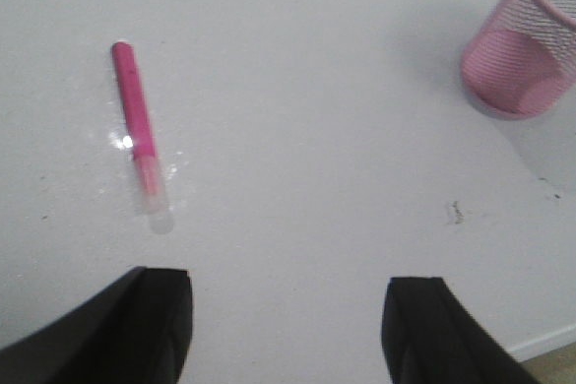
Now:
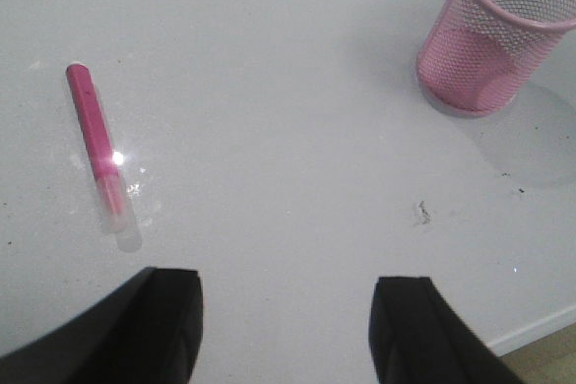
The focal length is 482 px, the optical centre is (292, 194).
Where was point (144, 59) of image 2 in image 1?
[185, 42]
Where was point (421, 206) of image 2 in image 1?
[455, 206]
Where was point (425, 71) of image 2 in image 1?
[469, 70]
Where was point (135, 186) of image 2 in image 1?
[171, 168]
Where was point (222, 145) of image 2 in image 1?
[257, 132]
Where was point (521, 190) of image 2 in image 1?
[557, 196]
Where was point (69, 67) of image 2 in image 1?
[114, 45]
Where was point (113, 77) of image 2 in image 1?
[154, 58]
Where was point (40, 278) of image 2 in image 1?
[76, 252]
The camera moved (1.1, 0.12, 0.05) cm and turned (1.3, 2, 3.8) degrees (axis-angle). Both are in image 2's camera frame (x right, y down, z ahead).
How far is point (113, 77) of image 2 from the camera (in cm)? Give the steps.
In image 1: (154, 58)
Lens distortion: small
Without the rotation = (154, 58) rotated by (-1.3, -2, -3.8) degrees = (128, 78)
Disparity in x = 128 − 113 = 15 px
Pixels from centre = 128 − 292 = -164 px
Depth = (focal length × move right − pixels from centre × move ahead) / disparity = (482 × 1.1 − (-164) × 0.05) / 15 = (530.2 − (-8.2)) / 15 = 538.4 / 15 = 35.9 cm
